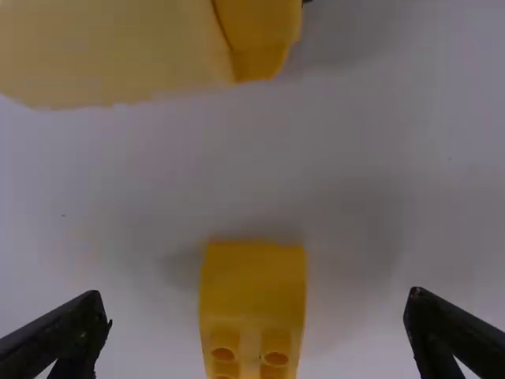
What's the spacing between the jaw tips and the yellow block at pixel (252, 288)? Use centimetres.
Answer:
1.4cm
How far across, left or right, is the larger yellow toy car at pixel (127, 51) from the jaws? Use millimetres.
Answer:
Left 18mm
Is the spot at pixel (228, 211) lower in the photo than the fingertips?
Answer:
No
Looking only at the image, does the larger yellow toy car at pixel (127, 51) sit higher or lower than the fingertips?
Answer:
Higher
